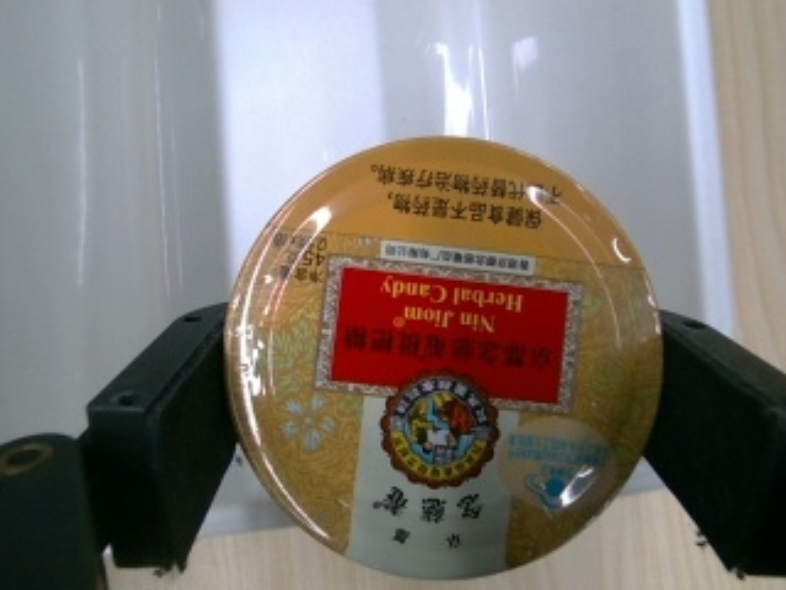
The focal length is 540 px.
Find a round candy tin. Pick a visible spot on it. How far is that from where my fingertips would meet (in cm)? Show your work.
Where the fingertips would meet: pixel (422, 325), depth ≈ 11.2 cm
Round candy tin: pixel (443, 347), depth ≈ 8.0 cm
Forward = object depth - fingertip depth = 8.0 - 11.2 = -3.2 cm
Right of the fingertips ≈ 0.1 cm
Down from the fingertips ≈ 0.1 cm
Total distance = sqrt(forward^2 + right^2 + down^2) = sqrt((-3.2)^2 + 0.1^2 + 0.1^2) = 3.2 cm
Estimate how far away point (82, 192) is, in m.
0.239
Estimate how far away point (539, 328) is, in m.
0.081
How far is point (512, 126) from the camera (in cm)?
25.8
